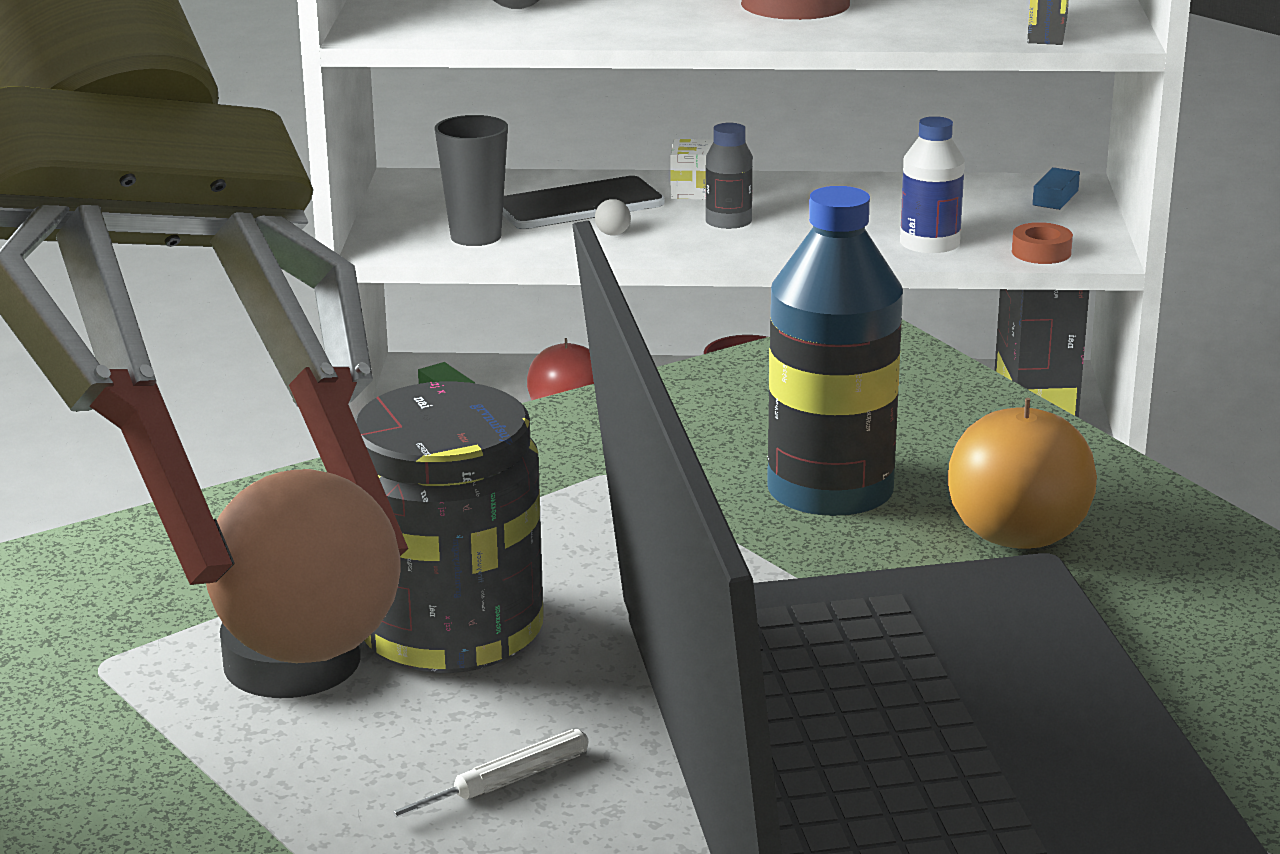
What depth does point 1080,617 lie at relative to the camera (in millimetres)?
1093

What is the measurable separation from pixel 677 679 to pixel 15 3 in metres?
0.387

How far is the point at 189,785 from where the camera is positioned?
1.000 meters

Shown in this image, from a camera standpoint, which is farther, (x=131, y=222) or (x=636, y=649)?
(x=636, y=649)

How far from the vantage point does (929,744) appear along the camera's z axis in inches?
39.31

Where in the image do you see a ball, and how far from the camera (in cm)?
(305,566), 65.6 cm

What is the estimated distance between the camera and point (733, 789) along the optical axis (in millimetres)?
833

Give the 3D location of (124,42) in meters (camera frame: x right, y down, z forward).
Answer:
(-0.158, -0.118, 0.715)

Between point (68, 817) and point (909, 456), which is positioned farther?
point (909, 456)

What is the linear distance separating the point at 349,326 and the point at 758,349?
0.671 m

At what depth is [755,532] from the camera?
3.922 ft

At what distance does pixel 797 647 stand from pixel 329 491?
44.1cm

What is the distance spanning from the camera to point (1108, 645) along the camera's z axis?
107.1 cm

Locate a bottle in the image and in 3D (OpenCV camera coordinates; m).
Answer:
(834,364), at (0.098, -0.031, 1.172)

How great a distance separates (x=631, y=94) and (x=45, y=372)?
3873 millimetres

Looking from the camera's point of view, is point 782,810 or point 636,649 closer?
point 782,810

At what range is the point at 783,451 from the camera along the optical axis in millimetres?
1208

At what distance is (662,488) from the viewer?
0.877 metres

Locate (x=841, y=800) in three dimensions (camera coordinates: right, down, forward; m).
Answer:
(0.083, 0.154, 0.963)
